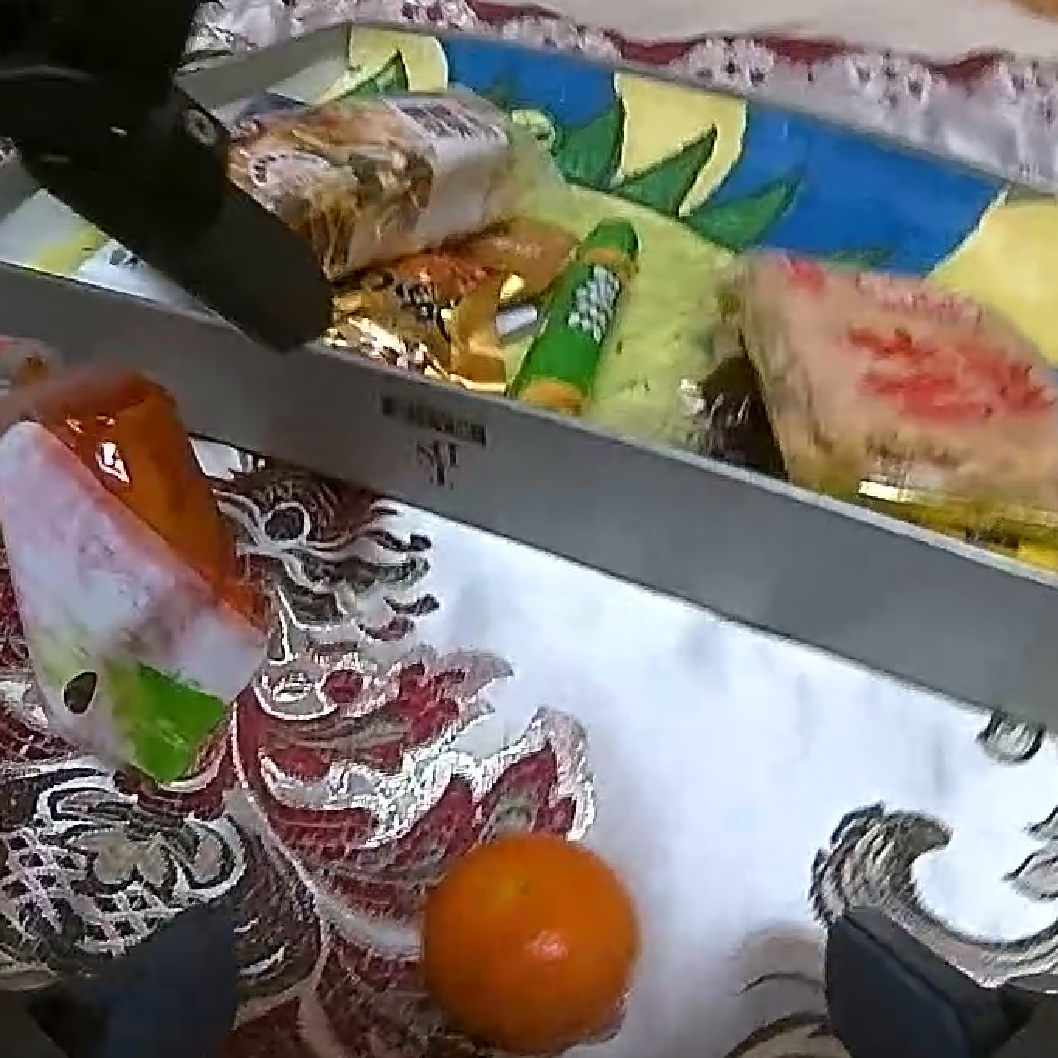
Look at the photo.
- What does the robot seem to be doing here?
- It seems to be reaching for the round orange fruit on the patterned cloth, perhaps to put it in the tray.
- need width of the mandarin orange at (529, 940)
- 3.3 cm
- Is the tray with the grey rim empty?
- No, it has items in it.
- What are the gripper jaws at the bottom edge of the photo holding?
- They aren't holding anything; the jaws are open.
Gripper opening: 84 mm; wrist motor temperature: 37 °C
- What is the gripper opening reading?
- The gripper opening reads 84 mm.
